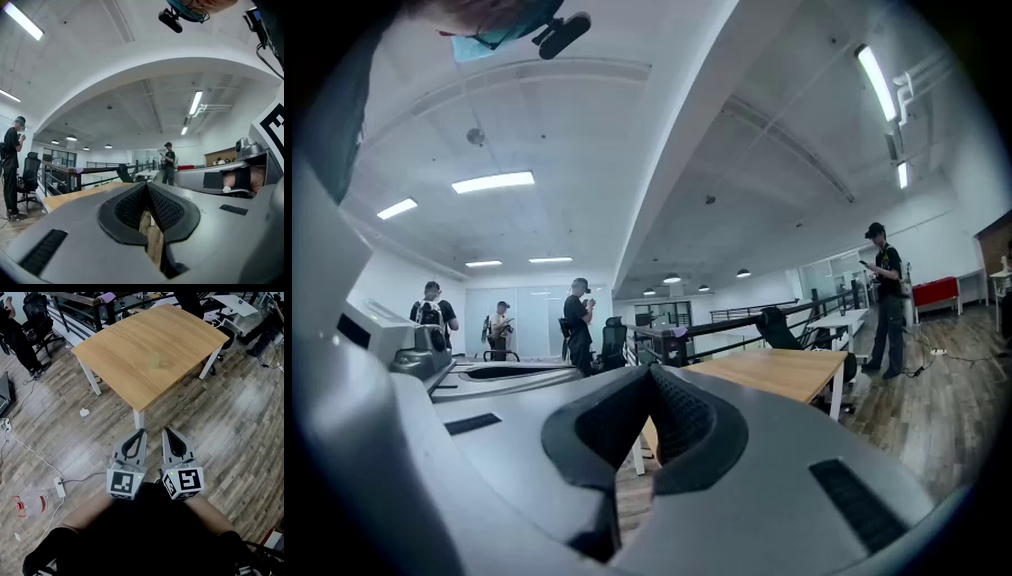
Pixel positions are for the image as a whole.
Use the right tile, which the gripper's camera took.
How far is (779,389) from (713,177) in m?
3.19

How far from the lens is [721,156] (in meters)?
2.17

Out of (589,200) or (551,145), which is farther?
(589,200)

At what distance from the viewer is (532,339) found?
4432 millimetres

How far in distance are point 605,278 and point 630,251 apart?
125.29 inches

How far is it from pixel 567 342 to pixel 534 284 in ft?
13.14

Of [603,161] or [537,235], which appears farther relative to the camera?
[537,235]

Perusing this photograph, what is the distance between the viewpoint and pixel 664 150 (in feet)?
2.96

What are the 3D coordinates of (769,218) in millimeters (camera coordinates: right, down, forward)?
(3156, -1792, 3913)

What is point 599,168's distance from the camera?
2438 millimetres

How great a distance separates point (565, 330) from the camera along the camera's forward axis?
1871mm

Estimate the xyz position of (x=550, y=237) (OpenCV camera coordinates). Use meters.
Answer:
(-2.835, -1.291, 4.172)

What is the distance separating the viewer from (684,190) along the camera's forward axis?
9.592 feet

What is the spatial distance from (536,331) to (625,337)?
3768 mm

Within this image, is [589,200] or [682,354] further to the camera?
[589,200]

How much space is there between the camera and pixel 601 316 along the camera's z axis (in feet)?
17.27

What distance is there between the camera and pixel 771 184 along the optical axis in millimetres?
2705
